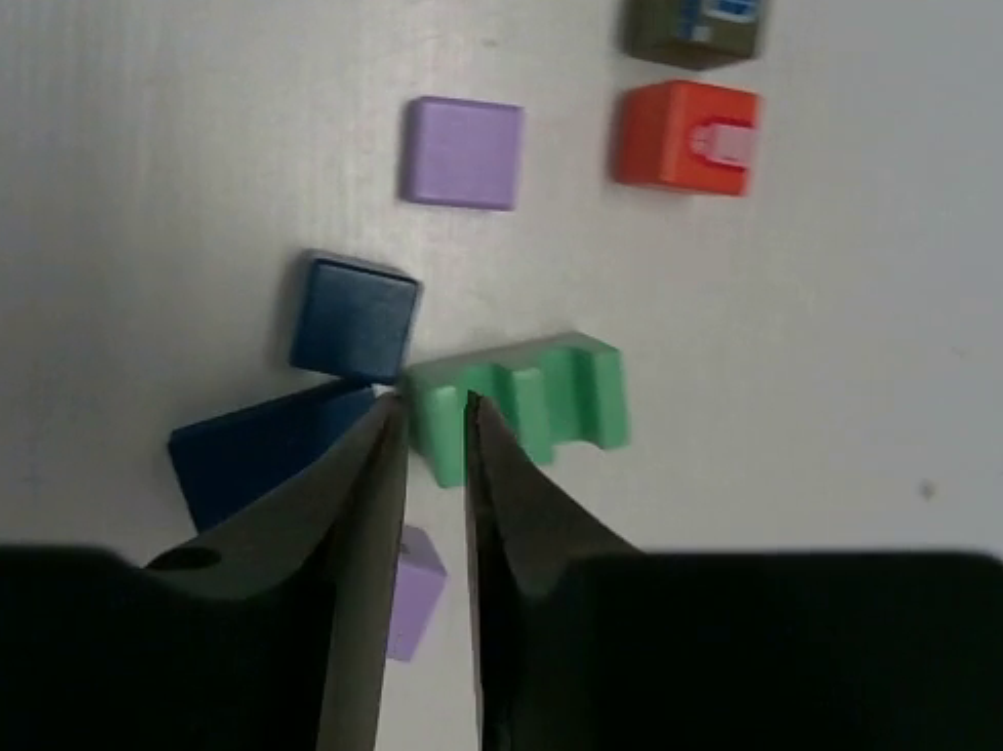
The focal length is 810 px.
Q1. How broad is the purple block at (464, 144)?
A1. 3.2 centimetres or so.

Q2. gripper aperture needed for the blue block at (355, 314)?
A2. 2.8 centimetres, roughly.

Q3. Compute the norm of the vector from the purple block at (464, 144) to the purple cube at (419, 575).
A3. roughly 12.2 centimetres

